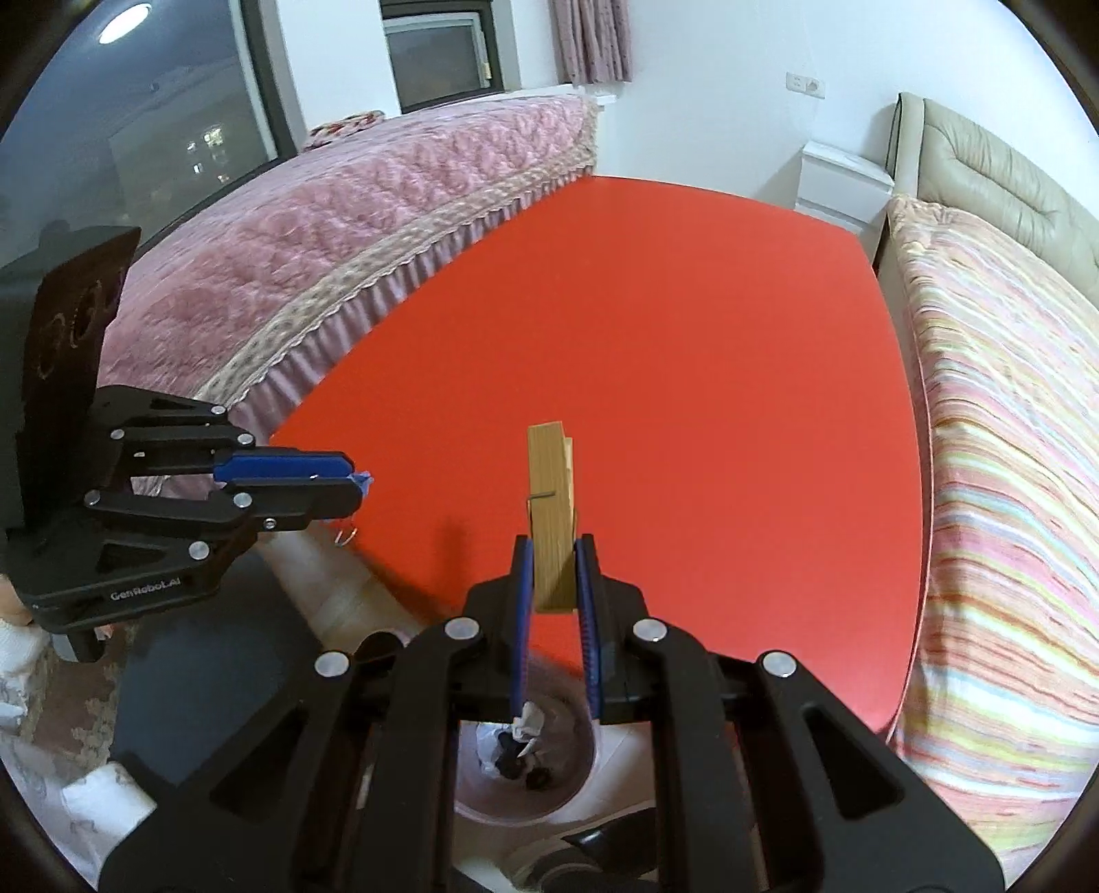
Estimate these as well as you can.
max dimension of the wooden clothespin (inches): 2
